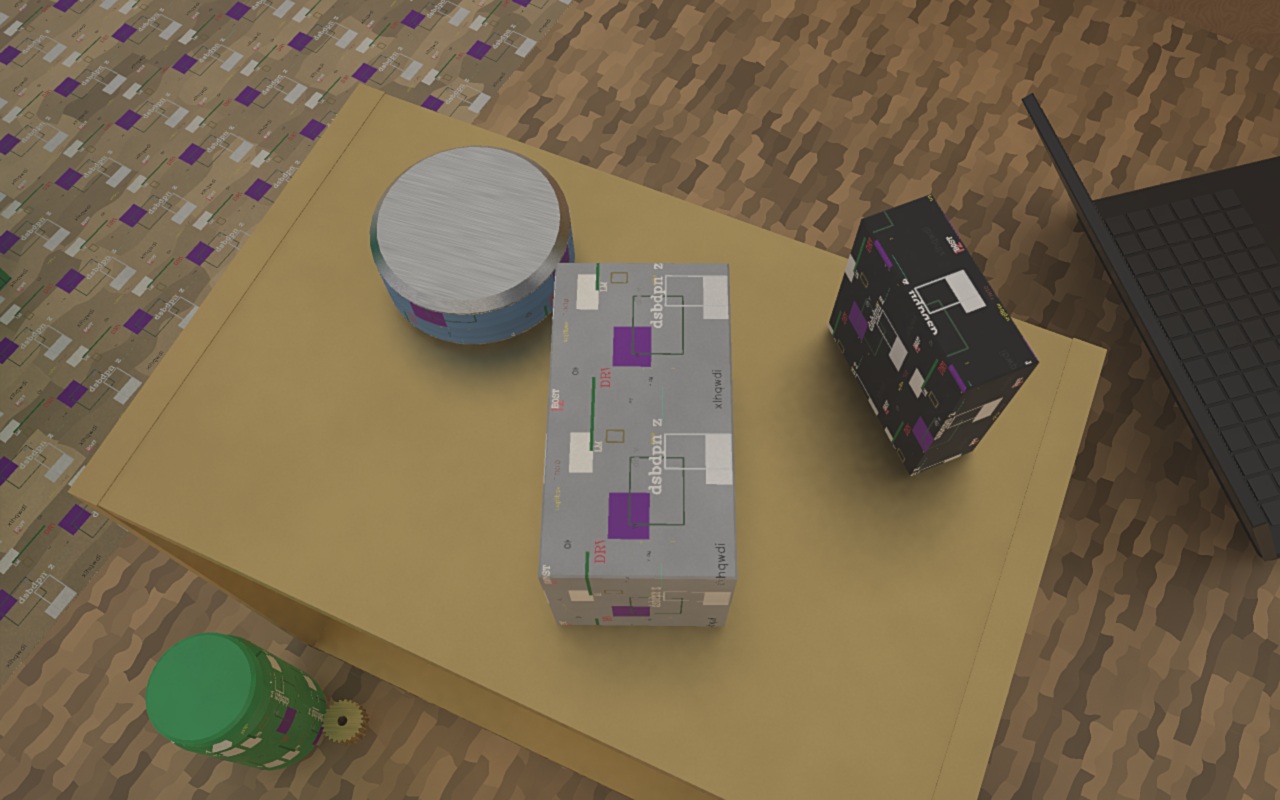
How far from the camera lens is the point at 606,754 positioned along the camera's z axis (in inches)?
25.46

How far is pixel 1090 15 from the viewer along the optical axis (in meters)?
0.92

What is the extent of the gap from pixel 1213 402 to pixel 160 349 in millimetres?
1620

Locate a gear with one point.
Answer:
[339, 719]

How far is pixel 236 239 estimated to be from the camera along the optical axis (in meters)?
1.86

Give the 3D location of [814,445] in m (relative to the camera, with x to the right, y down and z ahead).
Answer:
(0.072, 0.019, 0.422)

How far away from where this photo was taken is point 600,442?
34.7 centimetres

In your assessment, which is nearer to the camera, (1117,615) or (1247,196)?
(1117,615)

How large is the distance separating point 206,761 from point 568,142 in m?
0.54

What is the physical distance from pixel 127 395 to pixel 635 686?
1612 mm

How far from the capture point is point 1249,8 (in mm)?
873

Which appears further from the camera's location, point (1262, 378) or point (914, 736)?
point (1262, 378)

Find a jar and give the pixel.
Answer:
(235, 702)

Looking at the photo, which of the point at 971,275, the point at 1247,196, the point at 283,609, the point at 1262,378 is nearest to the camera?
the point at 971,275

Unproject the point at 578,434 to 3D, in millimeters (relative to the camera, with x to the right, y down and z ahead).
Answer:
(-21, 12, 348)

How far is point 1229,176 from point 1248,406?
208 mm

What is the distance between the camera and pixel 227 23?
2086mm

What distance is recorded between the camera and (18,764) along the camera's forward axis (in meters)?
0.66

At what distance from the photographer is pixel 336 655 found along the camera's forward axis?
675 millimetres
